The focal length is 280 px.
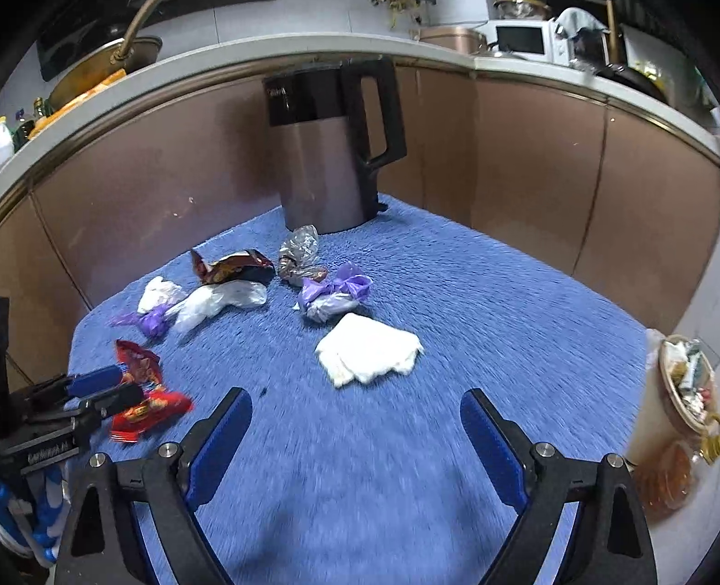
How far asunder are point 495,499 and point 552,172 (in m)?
0.914

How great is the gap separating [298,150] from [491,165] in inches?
31.05

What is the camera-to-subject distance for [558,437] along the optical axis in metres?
0.138

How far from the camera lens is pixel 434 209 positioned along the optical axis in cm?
86.0

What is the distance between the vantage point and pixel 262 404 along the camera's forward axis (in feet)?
0.629

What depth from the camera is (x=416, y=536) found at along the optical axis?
4.30 inches

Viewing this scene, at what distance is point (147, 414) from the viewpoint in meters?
0.160

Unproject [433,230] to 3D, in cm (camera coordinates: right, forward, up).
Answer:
(10.0, 36.8, 8.5)

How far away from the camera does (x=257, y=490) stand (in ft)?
0.455

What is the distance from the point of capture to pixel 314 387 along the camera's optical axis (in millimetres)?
200

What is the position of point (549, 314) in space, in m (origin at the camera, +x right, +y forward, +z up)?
(0.183, 0.228, -0.018)

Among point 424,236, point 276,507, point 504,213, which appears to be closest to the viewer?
point 276,507

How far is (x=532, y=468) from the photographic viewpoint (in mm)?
57

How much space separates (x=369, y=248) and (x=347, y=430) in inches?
8.98

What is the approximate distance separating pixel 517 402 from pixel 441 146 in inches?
31.20

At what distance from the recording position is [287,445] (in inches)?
6.48

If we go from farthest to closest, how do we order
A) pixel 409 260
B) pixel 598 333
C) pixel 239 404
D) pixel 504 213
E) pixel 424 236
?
pixel 504 213, pixel 424 236, pixel 409 260, pixel 598 333, pixel 239 404

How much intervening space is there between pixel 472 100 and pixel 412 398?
0.971m

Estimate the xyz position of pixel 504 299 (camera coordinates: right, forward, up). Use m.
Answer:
(0.142, 0.252, -0.005)

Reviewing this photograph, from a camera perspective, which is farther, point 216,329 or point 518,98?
point 518,98

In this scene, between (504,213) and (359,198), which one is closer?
(359,198)

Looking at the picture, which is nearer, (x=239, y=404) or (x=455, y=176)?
(x=239, y=404)

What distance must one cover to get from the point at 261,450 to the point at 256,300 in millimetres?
153
